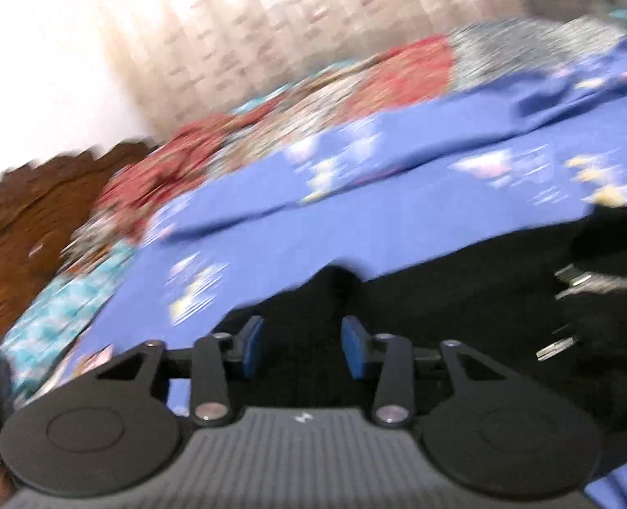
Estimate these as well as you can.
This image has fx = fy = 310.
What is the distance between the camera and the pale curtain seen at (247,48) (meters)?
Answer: Looks like 1.260 m.
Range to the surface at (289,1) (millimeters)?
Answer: It's about 1064 mm away.
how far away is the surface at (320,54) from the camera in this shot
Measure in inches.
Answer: Roughly 48.4 in.
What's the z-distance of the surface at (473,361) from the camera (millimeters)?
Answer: The camera is 78 mm from the surface at (473,361).
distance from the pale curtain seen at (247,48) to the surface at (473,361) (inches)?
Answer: Around 64.3 in, point to point.
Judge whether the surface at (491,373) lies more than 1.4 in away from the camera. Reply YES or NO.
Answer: YES
